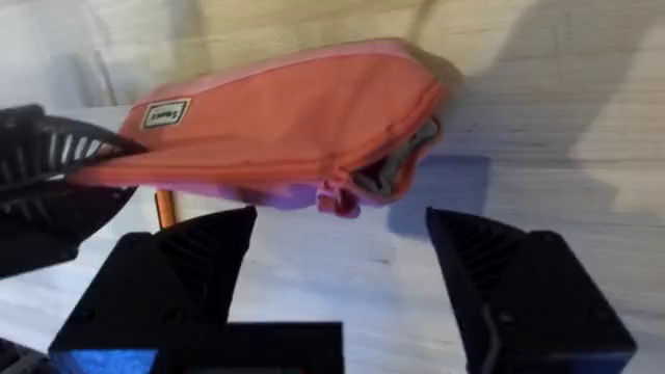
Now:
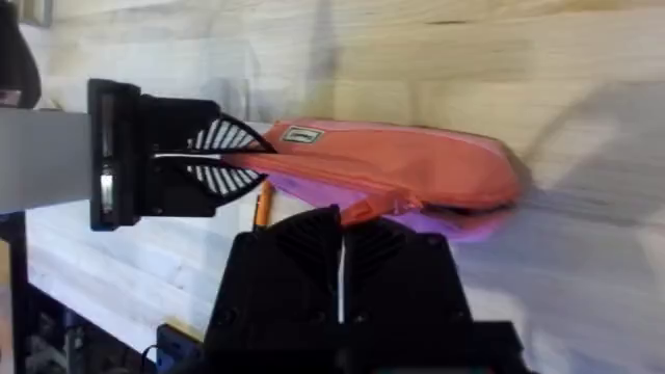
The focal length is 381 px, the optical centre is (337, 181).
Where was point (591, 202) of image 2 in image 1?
[531, 144]
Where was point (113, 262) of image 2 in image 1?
[29, 286]
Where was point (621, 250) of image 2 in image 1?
[570, 195]
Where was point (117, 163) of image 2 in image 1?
out of view
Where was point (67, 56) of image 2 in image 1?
out of view
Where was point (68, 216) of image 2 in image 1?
out of view
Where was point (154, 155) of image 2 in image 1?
out of view
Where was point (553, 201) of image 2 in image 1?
[488, 149]
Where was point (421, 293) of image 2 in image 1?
on the gripper
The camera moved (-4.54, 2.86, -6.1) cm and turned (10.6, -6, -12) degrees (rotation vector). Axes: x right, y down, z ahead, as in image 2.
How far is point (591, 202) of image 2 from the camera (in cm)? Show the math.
Same point in image 1: (531, 144)
Lens distortion: small
Corrected for the turn = (531, 144) rotated by (-10.6, 6, 12) degrees = (582, 263)
Parallax in y = 263 - 202 = 61 px
Pixels from centre = 263 - 181 = 82 px
Depth = (focal length * move down - pixels from centre * move ahead) / parallax = (381 * 2.86 - 82 * (-6.1)) / 61 = (1089.66 - (-500.2)) / 61 = 1589.86 / 61 = 26.1 cm
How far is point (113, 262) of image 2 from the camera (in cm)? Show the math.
Same point in image 1: (29, 286)
Lens distortion: small
Corrected for the turn = (29, 286) rotated by (-10.6, 6, 12) degrees = (55, 292)
Parallax in x = 55 - 113 = -58 px
Pixels from centre = 55 - 337 = -282 px
Depth = (focal length * move right - pixels from centre * move ahead) / parallax = (381 * (-4.54) - (-282) * (-6.1)) / (-58) = (-1729.74 - 1720.2) / (-58) = -3449.94 / (-58) = 59.5 cm
